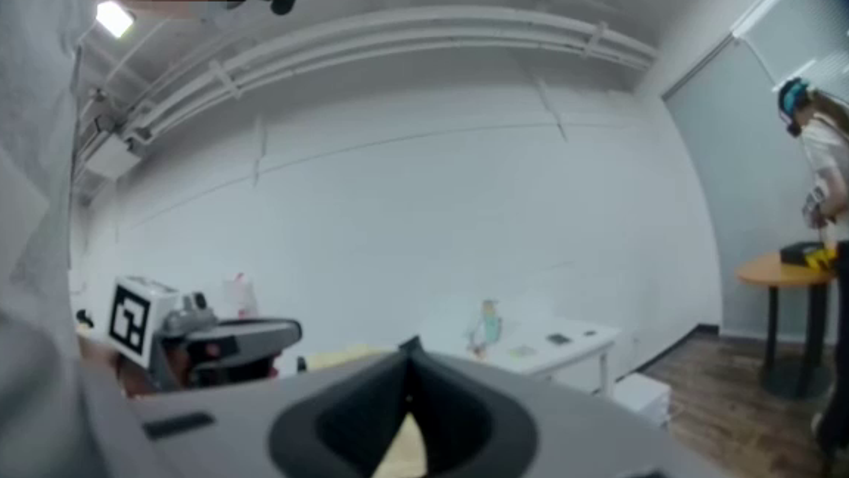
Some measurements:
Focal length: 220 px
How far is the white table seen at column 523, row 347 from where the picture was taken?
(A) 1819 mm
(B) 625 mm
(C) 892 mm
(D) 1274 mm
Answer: (C)
